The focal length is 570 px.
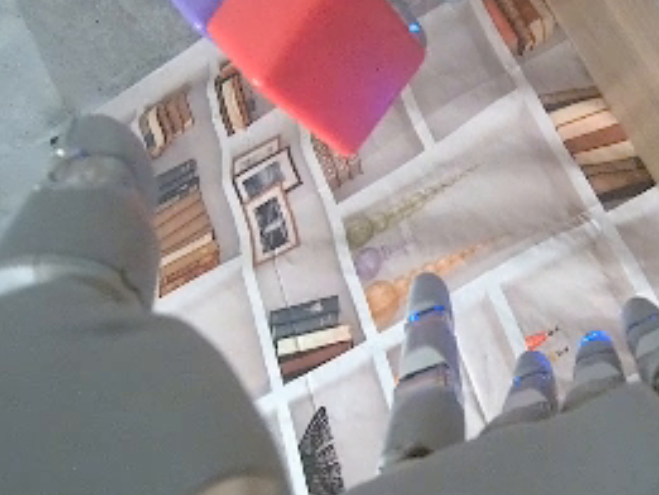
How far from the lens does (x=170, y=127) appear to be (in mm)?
1066

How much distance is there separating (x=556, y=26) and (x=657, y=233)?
321 millimetres

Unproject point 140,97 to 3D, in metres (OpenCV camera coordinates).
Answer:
(-0.314, -0.241, 1.148)

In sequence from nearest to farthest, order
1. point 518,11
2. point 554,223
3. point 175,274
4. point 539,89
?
point 554,223
point 539,89
point 518,11
point 175,274

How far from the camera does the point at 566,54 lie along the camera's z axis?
0.713 metres

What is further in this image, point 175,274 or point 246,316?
point 175,274

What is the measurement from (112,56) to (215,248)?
43.2cm

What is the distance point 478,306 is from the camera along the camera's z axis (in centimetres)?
64.3

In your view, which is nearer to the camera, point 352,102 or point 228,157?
point 352,102

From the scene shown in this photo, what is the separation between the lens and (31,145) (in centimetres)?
124.7

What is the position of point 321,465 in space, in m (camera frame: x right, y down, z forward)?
(-0.004, 0.233, 0.661)

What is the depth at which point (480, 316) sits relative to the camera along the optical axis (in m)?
0.636

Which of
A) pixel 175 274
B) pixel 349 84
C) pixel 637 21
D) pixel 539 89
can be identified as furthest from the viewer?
pixel 175 274

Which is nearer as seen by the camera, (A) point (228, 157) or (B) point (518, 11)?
(B) point (518, 11)

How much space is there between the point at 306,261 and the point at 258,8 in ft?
2.056

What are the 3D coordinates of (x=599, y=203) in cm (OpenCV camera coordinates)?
(31.8, -5.0, 61.6)

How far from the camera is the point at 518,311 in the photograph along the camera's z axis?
2.018 ft

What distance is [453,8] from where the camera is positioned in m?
0.848

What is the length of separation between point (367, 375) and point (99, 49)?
2.451 ft

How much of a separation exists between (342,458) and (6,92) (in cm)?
86.9

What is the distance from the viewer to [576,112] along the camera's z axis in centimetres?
67.4

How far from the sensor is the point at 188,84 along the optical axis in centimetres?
109.2

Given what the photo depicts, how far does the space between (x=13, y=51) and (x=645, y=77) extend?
3.272 ft
